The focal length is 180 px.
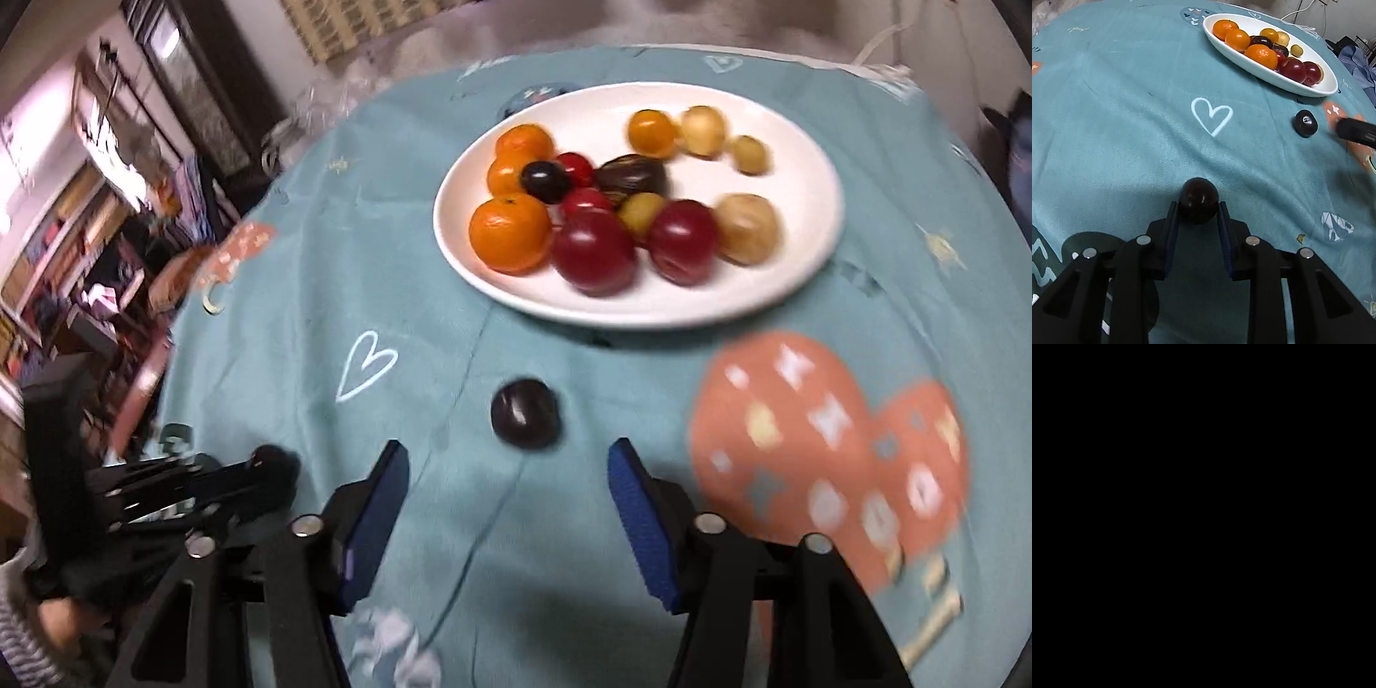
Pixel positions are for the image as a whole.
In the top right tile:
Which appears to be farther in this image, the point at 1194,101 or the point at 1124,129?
the point at 1194,101

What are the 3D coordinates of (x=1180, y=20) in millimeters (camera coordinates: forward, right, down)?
(254, -43, -290)

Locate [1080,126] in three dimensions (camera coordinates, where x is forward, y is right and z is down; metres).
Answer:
(0.134, -0.113, -0.041)

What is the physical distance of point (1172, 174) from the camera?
0.136 metres

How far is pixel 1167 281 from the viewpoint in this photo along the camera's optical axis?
0.104m

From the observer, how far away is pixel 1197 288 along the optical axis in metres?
0.105

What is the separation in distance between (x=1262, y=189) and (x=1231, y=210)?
33 millimetres

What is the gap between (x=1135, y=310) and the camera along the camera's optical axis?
0.130 ft

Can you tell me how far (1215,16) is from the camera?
0.238m

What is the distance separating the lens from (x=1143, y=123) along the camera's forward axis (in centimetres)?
14.8

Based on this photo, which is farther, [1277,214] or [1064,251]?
[1277,214]

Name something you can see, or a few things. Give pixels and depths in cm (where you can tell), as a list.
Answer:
- white plate (1327, 89)
- teal tablecloth (1108, 120): 14.3 cm
- chair (1374, 79)
- dark plum (1198, 200): 11.3 cm

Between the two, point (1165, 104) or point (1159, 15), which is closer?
point (1165, 104)

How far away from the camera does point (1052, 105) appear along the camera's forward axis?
0.133m

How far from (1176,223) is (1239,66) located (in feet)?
0.651

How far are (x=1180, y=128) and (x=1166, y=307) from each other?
0.142 metres

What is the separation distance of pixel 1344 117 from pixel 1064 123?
39.4 cm

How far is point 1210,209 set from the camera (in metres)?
0.116
